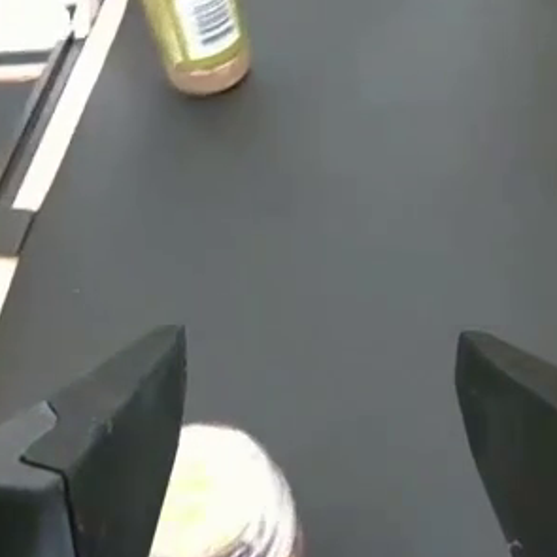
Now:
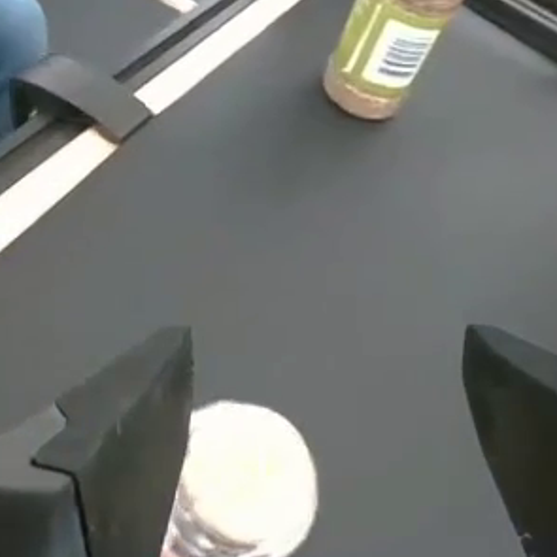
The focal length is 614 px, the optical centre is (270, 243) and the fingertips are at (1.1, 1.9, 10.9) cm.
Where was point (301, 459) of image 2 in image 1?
[262, 472]
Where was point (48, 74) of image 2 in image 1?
out of view
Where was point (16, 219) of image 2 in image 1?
out of view
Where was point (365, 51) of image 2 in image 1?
[180, 36]
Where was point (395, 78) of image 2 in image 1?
[222, 40]
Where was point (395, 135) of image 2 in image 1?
[263, 86]
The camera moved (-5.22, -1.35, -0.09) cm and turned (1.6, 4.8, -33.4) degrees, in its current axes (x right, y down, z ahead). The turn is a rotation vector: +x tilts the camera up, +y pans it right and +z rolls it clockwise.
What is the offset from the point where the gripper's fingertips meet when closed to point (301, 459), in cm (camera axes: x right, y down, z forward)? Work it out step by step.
In image 1: (262, 472)
Lens distortion: small
Without the rotation = (262, 472) rotated by (-1.6, -4.8, 33.4) degrees = (80, 436)
Disparity in x = 80 - 301 = -221 px
Pixels from centre = 80 - 270 = -190 px
Depth = (focal length × move right - pixels from centre × move ahead) / disparity = (614 × (-5.22) - (-190) × (-0.09)) / (-221) = (-3205.08 - 17.1) / (-221) = -3222.18 / (-221) = 14.6 cm
Right of the camera = (x - centre x) × depth / focal length = (301 - 270) × 14.6 / 614 = 0.7 cm
Down from the camera = (y - centre y) × depth / focal length = (459 - 243) × 14.6 / 614 = 5.1 cm
Offset = (right, down, depth) - fingertips = (0.7, 5.1, 14.6) - (1.1, 1.9, 10.9) = (-0.4, 3.2, 3.7) cm
Would closing now pinch that exact spot? no
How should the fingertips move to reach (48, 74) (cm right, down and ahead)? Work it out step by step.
In image 1: out of view, so can't triangulate
Depth ≈ 26.3 cm
Right of the camera = (x - centre x) × depth / focal length = (48 - 270) × 26.3 / 614 = -9.5 cm
Down from the camera = (y - centre y) × depth / focal length = (74 - 243) × 26.3 / 614 = -7.2 cm
Offset = (right, down, depth) - fingertips = (-9.5, -7.2, 26.3) - (1.1, 1.9, 10.9) = (-10.6, -9.1, 15.4) cm
Would closing now pinch that exact spot? no
